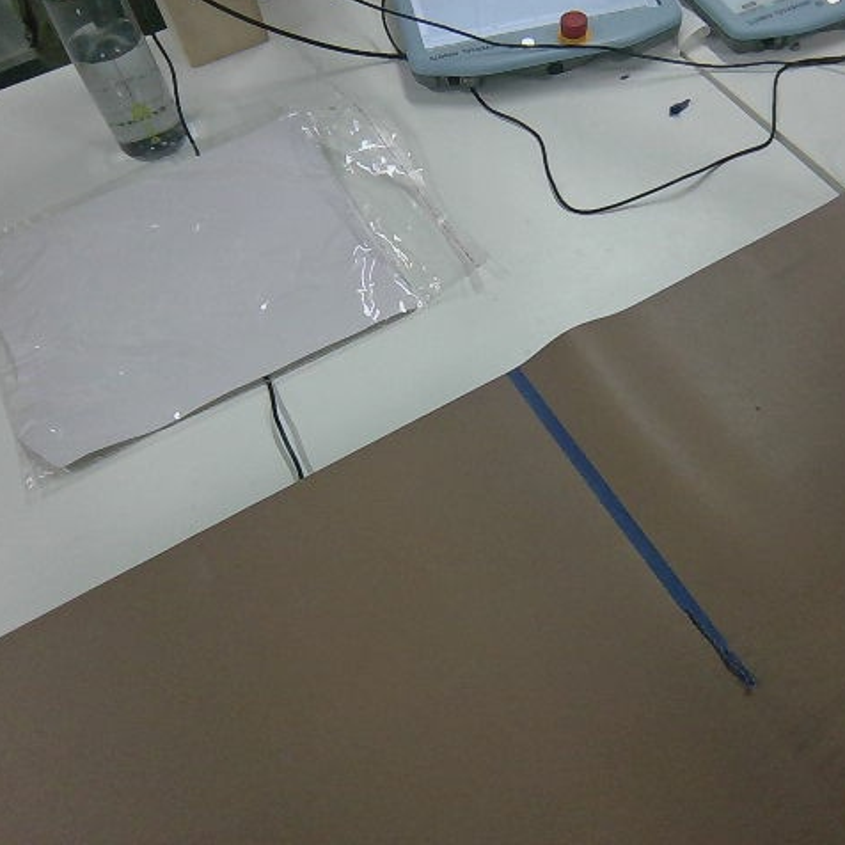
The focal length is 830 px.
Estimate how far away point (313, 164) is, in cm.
81.8
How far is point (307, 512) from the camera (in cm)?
51.8
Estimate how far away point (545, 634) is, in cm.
47.3
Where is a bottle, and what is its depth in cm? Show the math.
Position in the image: (112, 73)
Edge pixels: (83, 84), (152, 50)
Apparent size = √((152 - 83)² + (84 - 50)²) = 77 px
Real size ≈ 7.1 cm
Distance from the camera = focal length × real size / apparent size = 830 × 7.1 / 77 = 76.5 cm
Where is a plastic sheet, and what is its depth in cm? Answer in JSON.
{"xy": [192, 260], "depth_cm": 75.7}
